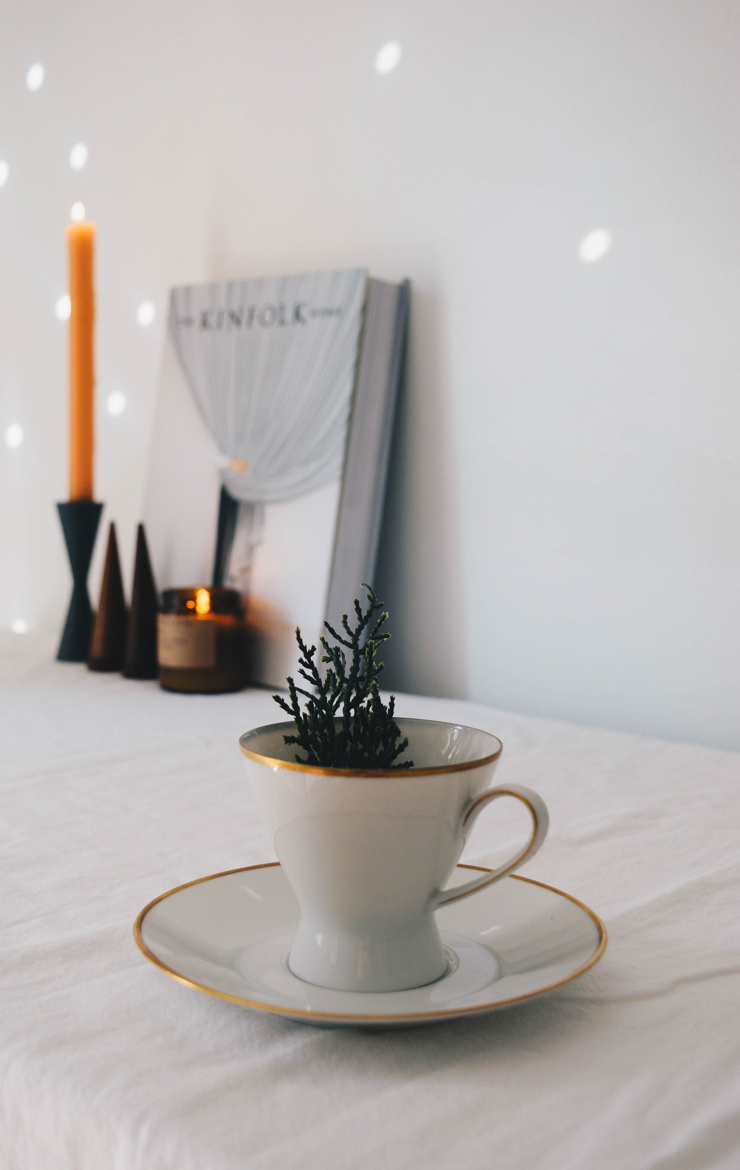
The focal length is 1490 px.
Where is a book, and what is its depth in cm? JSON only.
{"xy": [275, 448], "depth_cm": 101.0}
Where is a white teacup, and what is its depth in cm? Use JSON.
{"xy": [377, 850], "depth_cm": 46.9}
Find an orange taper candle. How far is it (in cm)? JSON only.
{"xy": [81, 360], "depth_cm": 106.0}
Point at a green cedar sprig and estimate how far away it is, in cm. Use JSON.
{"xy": [345, 700], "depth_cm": 49.4}
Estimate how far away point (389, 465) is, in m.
1.012
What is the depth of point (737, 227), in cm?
82.9
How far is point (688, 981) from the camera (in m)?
0.503
